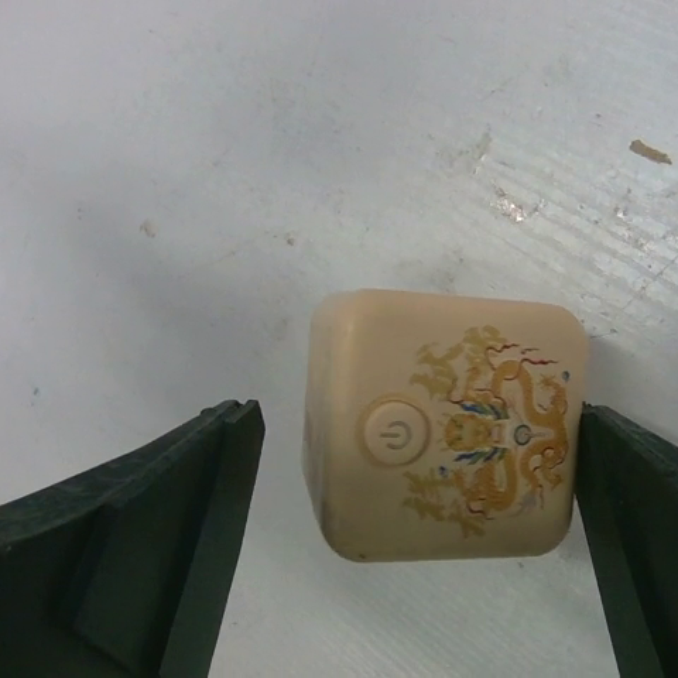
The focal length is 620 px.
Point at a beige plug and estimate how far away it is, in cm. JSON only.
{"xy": [444, 396], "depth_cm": 12.3}
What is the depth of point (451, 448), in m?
0.124
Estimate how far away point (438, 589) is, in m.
0.199
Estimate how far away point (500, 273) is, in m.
0.191
